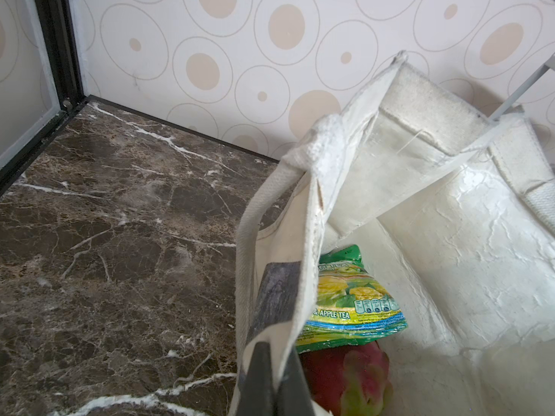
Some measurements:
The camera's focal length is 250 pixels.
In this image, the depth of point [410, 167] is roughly 20 centimeters.
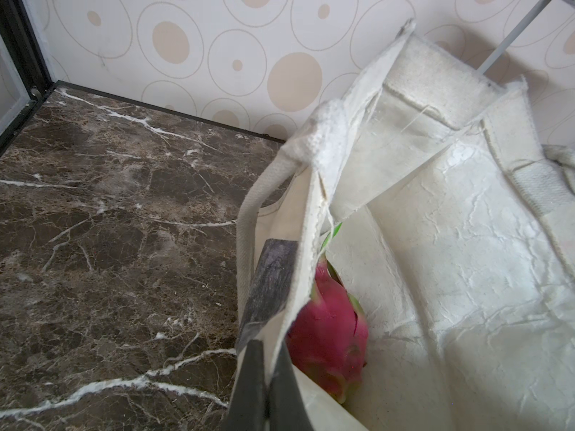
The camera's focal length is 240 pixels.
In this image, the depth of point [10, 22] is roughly 30 centimeters.
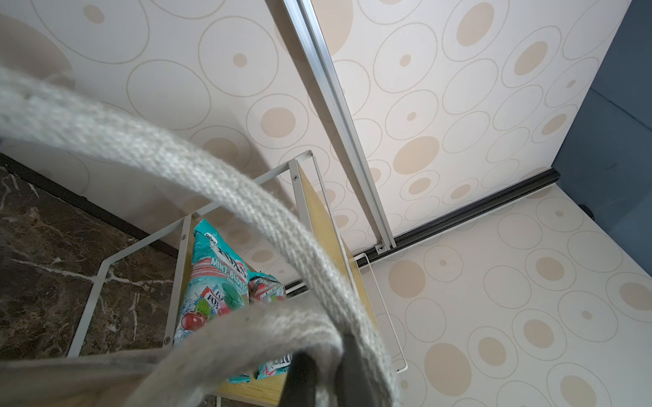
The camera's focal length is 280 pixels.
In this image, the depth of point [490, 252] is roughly 78 centimeters.
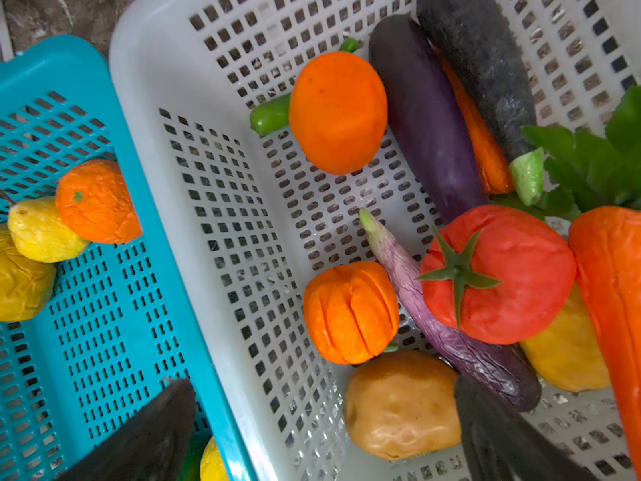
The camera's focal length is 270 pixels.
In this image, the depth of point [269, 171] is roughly 25 centimeters.
